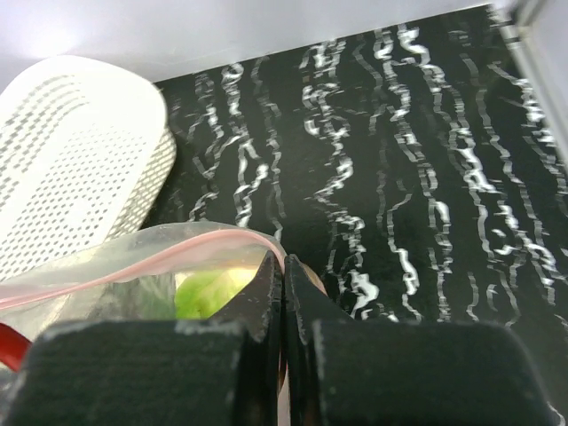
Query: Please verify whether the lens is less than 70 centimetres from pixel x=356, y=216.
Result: yes
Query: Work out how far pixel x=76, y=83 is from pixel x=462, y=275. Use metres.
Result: 0.552 metres
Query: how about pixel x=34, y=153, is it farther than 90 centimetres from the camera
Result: no
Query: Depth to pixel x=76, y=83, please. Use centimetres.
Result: 47.3 centimetres
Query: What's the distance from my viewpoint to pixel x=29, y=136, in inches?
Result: 18.8 inches
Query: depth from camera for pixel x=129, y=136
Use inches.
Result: 19.5 inches
